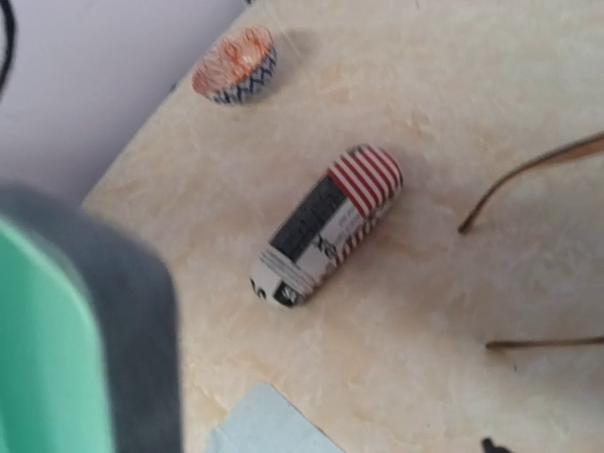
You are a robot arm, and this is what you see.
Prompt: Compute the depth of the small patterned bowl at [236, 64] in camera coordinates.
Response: about 0.623 metres

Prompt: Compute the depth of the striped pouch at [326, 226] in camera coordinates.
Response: about 0.376 metres

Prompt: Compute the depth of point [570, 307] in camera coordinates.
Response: about 0.285 metres

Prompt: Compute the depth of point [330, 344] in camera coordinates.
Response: about 0.360 metres

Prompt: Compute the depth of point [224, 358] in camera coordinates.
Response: about 0.402 metres

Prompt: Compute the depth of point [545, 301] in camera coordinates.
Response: about 0.296 metres

